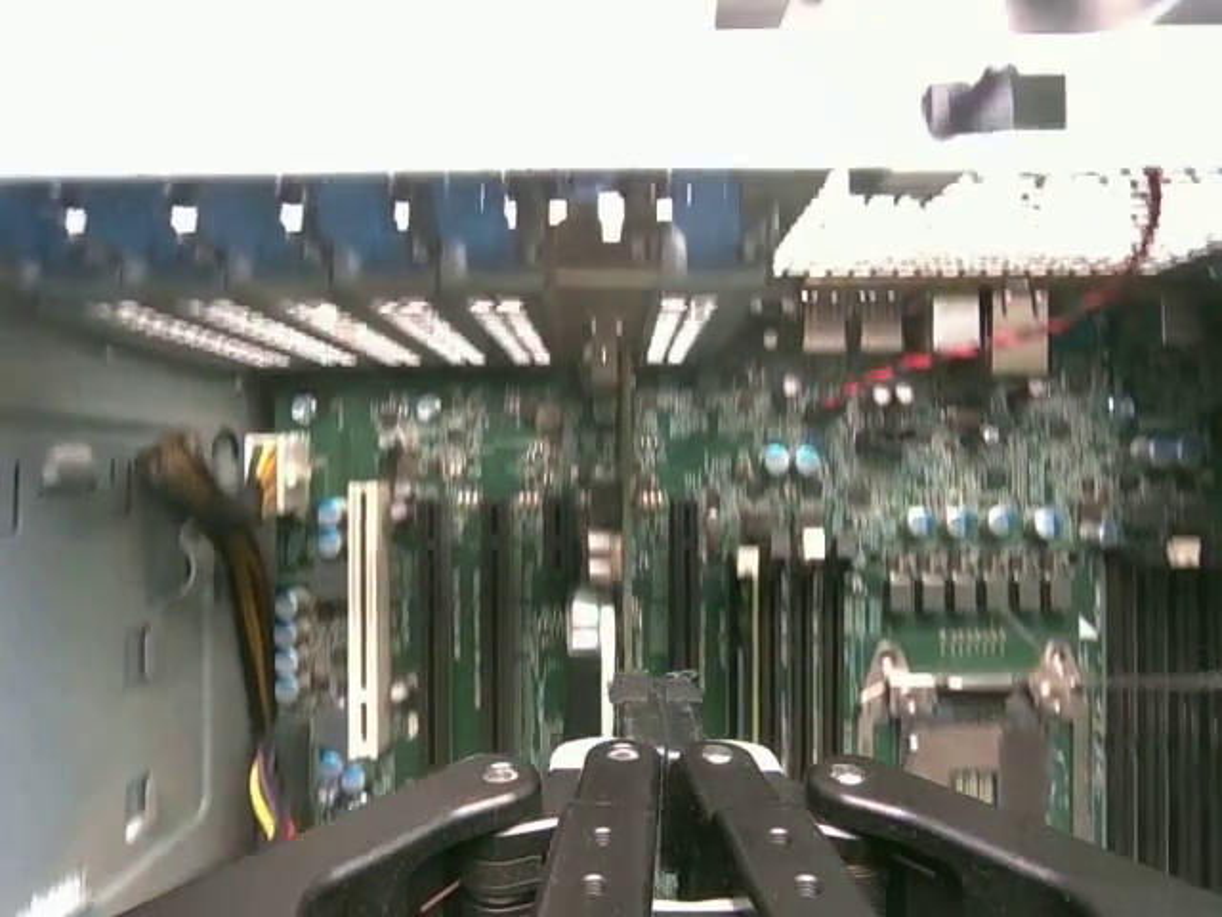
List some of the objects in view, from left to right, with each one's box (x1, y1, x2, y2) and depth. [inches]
black plastic part: [128, 755, 540, 917], 3.3 in
blue capacitor: [273, 648, 300, 676], 9.5 in
blue capacitor: [273, 621, 298, 650], 9.5 in
blue capacitor: [275, 676, 300, 707], 9.5 in
blue capacitor: [317, 527, 344, 560], 9.5 in
blue capacitor: [317, 497, 346, 529], 9.5 in
blue capacitor: [340, 762, 367, 797], 9.5 in
black memory slot: [416, 501, 453, 768], 9.6 in
black memory slot: [477, 501, 523, 753], 9.7 in
black plastic part: [535, 739, 663, 917], 3.2 in
black memory slot: [666, 499, 701, 672], 9.4 in
black plastic part: [676, 743, 874, 917], 3.2 in
blue capacitor: [762, 443, 790, 478], 9.4 in
blue capacitor: [792, 443, 823, 478], 9.4 in
black plastic part: [808, 757, 1222, 917], 3.3 in
blue capacitor: [905, 506, 938, 539], 9.5 in
blue capacitor: [943, 504, 978, 541], 9.4 in
blue capacitor: [985, 502, 1020, 539], 9.4 in
blue capacitor: [1029, 506, 1064, 543], 9.4 in

